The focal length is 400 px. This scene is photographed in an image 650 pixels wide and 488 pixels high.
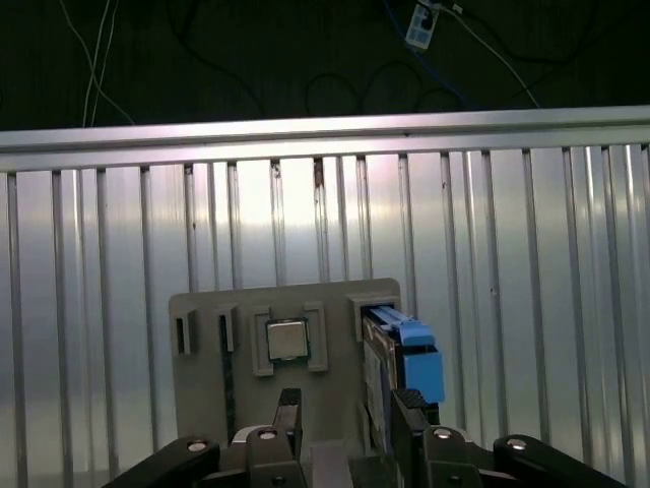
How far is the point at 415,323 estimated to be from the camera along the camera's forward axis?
0.217m

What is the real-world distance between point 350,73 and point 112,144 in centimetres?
99.0

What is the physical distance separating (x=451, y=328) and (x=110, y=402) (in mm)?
318

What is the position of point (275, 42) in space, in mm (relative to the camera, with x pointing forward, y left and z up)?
(1207, 144, 627)

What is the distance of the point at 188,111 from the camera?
3.928 feet

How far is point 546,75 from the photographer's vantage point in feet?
4.097

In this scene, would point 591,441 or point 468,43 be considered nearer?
point 591,441

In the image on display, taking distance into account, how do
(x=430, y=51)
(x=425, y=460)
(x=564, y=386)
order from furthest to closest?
(x=430, y=51) > (x=564, y=386) > (x=425, y=460)

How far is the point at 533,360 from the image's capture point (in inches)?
14.74

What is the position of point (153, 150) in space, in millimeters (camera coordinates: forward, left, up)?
(368, 156, 91)

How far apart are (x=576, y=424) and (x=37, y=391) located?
1.629ft

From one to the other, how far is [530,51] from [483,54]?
0.504ft

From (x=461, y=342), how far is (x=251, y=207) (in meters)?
0.231

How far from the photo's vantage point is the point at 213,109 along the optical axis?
47.21 inches

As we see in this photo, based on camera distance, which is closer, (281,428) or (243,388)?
(281,428)

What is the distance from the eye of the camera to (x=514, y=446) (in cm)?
11.1

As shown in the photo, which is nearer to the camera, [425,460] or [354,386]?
[425,460]

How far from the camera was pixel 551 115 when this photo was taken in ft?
1.246

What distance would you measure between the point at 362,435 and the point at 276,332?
0.121m

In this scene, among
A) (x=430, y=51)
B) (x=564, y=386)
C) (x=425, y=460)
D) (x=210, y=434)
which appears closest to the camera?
(x=425, y=460)

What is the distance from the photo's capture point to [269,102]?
120.4cm

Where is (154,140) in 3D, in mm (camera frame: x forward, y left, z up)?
(368, 155, 100)

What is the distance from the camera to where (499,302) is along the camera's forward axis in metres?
0.379
